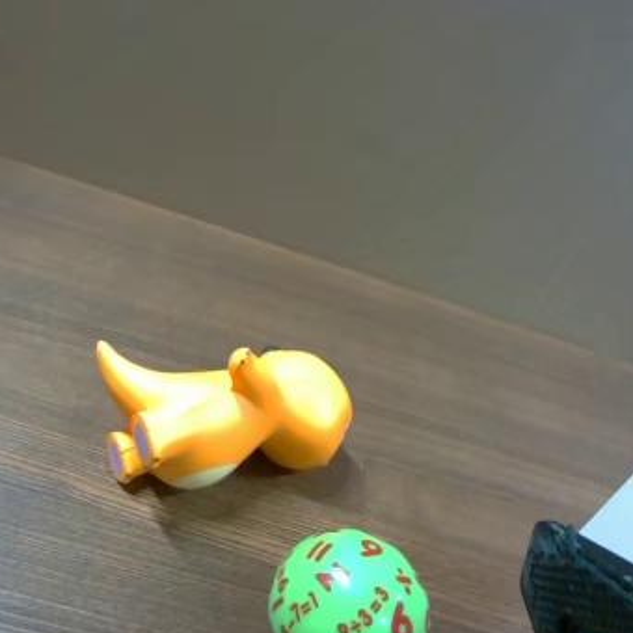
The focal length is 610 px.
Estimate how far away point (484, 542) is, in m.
0.357
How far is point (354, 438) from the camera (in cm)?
40.5
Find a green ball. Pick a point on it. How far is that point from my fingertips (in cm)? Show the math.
Where the fingertips would meet: at (233, 550), depth ≈ 9.5 cm
Green ball: at (350, 622), depth ≈ 22.3 cm
Ahead = object depth − fingertip depth = 22.3 − 9.5 = 12.8 cm
Right of the fingertips ≈ 4.2 cm
Down from the fingertips ≈ 7.2 cm
Distance = √(ahead² + right² + down²) = √(12.8² + 4.2² + 7.2²) = 15.3 cm
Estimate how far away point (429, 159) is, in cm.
56.6
